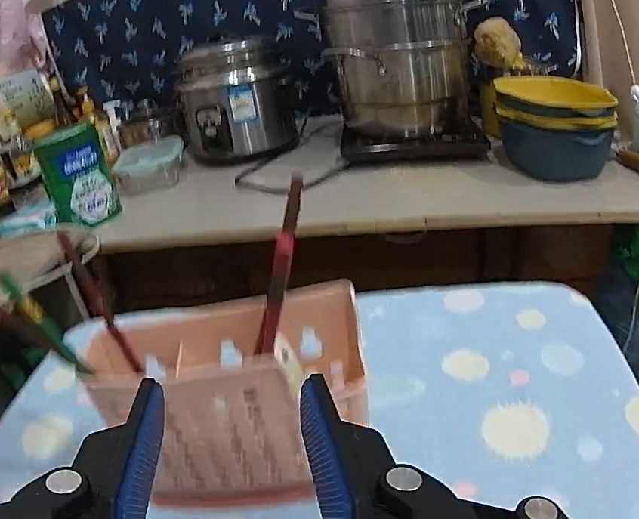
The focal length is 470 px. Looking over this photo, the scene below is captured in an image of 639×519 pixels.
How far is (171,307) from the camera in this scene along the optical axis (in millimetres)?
936

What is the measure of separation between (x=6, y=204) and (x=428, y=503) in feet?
3.864

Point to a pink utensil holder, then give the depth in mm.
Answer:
[229,434], 289 mm

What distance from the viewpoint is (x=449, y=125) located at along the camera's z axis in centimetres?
84.2

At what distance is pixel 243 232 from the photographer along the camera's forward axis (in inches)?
27.53

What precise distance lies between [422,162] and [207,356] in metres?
0.644

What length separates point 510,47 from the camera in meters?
0.832

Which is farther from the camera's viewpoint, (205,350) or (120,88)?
(120,88)

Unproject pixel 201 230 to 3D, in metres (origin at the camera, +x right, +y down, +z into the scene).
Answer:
(-0.184, -0.046, 0.715)

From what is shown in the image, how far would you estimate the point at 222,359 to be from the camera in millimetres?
333

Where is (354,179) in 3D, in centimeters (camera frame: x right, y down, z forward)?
(6.4, -14.1, 82.5)

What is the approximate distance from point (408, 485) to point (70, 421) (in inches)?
18.18

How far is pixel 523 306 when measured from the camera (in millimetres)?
507

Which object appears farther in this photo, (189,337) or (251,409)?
(189,337)

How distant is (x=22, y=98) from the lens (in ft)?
3.402

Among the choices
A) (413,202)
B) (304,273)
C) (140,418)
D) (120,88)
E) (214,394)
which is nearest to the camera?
(140,418)

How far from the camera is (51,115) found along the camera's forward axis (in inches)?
45.58

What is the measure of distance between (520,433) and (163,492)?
29.8 cm
